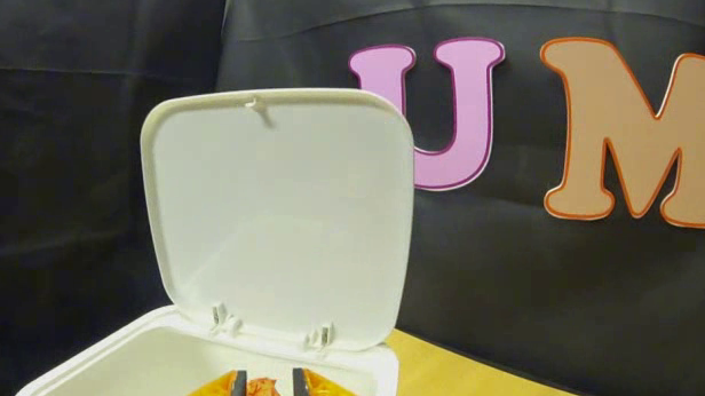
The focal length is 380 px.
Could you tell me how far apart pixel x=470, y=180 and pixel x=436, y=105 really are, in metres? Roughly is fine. Somewhere around 0.17 m.
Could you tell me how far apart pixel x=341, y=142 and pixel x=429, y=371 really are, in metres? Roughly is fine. Somewhere around 0.55 m.
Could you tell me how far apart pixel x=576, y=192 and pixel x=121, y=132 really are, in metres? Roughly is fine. Somewhere around 1.01 m.
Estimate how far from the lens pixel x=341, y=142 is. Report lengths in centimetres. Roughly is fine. Maybe 23 cm.
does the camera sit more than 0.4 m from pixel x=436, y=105 yes
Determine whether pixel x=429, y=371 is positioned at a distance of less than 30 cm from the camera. no
